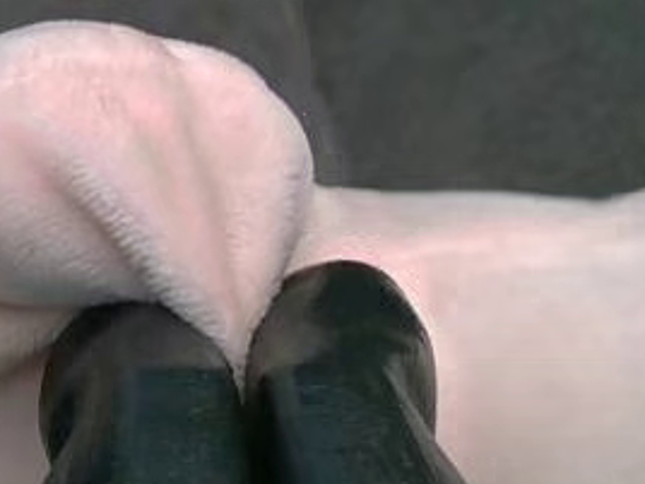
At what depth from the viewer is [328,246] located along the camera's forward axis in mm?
106

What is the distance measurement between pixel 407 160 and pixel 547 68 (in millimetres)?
85

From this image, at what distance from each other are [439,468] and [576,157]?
434mm

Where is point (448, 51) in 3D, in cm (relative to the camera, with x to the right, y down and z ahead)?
(6.2, -9.7, 51.6)

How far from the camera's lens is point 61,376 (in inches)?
3.33

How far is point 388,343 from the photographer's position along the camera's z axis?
0.084 m

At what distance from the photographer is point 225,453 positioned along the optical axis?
0.217 feet

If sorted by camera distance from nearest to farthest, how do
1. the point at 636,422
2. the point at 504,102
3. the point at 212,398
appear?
the point at 212,398, the point at 636,422, the point at 504,102

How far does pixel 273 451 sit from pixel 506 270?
6.4 centimetres

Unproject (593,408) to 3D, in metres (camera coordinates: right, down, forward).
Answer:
(0.031, 0.020, 0.122)

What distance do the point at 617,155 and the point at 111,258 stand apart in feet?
1.411

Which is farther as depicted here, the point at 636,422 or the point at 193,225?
the point at 636,422

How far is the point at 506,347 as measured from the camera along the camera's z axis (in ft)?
0.400

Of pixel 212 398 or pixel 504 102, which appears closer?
pixel 212 398

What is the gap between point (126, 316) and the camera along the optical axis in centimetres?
8.4

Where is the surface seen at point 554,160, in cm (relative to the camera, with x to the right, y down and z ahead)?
(10.6, -3.8, 48.4)

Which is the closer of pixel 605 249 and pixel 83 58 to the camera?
pixel 83 58

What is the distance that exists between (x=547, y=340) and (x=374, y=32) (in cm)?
42.2

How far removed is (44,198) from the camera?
85 millimetres

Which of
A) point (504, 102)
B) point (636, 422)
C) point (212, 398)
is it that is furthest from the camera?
point (504, 102)

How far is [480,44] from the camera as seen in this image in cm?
51.6

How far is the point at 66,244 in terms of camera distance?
0.085 metres
